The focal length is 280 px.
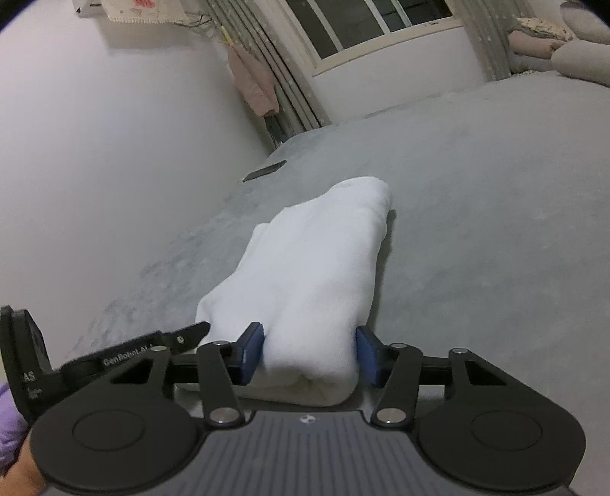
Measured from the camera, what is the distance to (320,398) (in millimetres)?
134

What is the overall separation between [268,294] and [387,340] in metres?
0.082

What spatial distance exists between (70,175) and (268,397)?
1.485 metres

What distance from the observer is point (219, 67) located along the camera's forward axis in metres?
1.961

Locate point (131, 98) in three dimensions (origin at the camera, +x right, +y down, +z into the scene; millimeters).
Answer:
(-1067, -1027, 1269)

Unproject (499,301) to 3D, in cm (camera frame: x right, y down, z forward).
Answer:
(11.9, 2.1, 14.7)

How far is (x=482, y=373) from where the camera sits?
73 mm

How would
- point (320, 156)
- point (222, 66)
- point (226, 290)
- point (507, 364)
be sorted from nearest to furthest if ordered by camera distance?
point (507, 364), point (226, 290), point (320, 156), point (222, 66)

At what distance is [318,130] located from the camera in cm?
138.3

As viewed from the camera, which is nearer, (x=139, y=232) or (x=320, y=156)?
(x=320, y=156)

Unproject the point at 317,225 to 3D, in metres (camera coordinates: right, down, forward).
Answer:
(0.008, -0.033, 0.225)

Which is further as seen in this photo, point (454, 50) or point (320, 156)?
point (454, 50)

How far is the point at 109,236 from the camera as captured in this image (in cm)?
116.8

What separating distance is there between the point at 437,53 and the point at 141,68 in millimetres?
2166

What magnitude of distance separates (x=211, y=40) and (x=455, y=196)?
2780 millimetres

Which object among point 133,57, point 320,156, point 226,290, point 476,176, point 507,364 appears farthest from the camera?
point 133,57

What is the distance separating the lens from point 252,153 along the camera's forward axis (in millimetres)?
2199

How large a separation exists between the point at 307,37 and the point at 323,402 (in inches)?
106.50

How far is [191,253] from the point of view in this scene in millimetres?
536

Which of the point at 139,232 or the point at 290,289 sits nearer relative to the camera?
the point at 290,289

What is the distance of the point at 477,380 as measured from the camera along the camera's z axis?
0.073 meters

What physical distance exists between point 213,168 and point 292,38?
1.356 meters

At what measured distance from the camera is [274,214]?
0.492m
